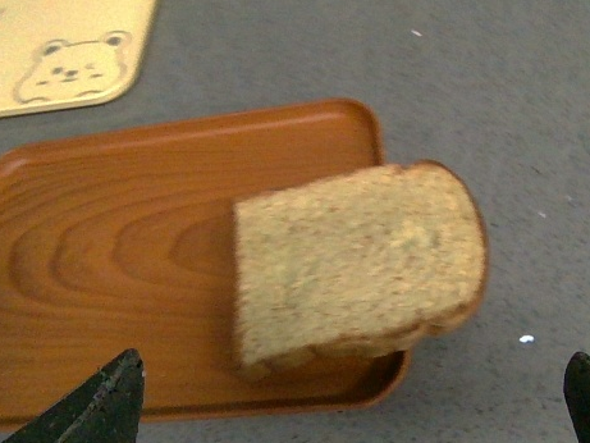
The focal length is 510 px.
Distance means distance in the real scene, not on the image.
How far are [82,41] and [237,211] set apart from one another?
295 millimetres

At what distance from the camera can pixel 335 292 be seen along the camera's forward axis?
270 millimetres

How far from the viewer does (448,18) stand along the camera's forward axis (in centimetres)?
43.0

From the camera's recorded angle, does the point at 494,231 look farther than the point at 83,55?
No

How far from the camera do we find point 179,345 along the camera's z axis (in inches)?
11.69

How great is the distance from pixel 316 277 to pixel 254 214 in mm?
64

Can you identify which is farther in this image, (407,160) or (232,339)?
(407,160)

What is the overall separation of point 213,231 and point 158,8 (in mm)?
289

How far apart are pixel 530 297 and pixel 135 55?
15.11 inches

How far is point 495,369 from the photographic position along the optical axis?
26.0cm

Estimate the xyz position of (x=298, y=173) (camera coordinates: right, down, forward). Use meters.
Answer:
(0.003, -0.033, 0.357)

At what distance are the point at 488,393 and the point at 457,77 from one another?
9.47 inches

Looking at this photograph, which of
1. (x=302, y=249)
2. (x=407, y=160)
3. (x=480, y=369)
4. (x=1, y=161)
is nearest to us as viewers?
(x=480, y=369)

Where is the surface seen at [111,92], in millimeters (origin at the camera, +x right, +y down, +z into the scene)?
(-153, -107, 438)

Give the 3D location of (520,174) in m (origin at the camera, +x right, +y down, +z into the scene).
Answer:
(0.146, -0.030, 0.328)

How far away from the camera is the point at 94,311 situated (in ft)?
1.06

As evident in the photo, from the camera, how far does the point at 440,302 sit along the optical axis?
0.25 meters

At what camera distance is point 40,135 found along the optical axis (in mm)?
435

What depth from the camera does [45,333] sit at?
0.32 metres

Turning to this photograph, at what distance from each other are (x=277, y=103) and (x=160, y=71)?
0.398ft

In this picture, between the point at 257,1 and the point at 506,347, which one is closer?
the point at 506,347

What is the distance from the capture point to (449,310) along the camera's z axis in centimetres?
24.6

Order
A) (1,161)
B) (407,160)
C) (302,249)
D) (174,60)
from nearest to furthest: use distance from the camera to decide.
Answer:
(302,249)
(407,160)
(1,161)
(174,60)
